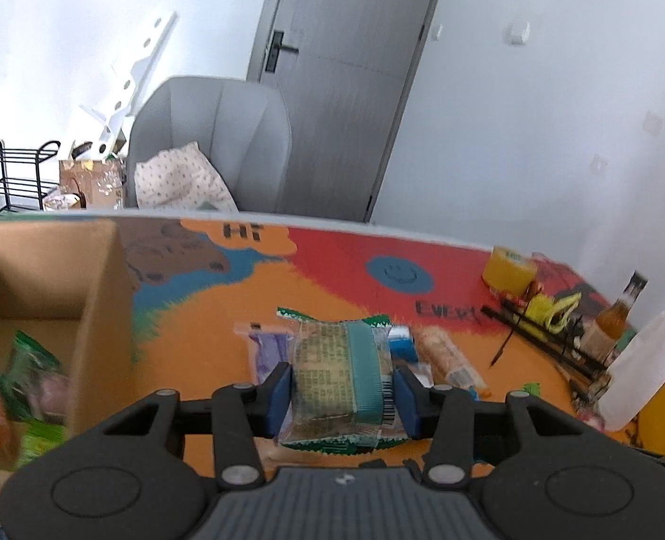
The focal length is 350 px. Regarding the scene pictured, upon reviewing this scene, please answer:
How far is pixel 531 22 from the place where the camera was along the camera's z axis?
2.774 feet

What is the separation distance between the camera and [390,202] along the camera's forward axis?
1.902 m

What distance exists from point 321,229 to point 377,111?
155.2 centimetres

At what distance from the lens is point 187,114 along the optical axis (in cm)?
87.9

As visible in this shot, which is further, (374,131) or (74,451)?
(374,131)

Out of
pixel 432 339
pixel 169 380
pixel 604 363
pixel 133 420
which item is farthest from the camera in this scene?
pixel 604 363

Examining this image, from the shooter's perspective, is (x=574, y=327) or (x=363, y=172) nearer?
(x=574, y=327)

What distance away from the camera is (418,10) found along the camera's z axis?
149.2 centimetres

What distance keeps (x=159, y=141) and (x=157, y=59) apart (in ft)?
3.217

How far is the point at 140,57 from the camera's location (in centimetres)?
129.1

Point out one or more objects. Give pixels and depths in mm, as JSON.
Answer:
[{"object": "cardboard box", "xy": [98, 303], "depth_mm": 166}, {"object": "colourful table", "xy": [329, 265], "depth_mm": 441}, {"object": "crinkly cake packet", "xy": [339, 373], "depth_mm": 132}]

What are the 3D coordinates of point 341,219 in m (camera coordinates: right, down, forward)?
(0.051, -0.312, 2.156)

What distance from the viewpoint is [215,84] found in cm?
90.2

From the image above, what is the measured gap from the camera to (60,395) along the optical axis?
15.7cm

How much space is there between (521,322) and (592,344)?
11.6 centimetres

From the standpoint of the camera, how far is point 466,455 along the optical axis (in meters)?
0.063

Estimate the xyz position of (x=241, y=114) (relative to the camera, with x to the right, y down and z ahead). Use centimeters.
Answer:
(-26.3, -44.9, 92.2)

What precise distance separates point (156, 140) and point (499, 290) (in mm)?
904
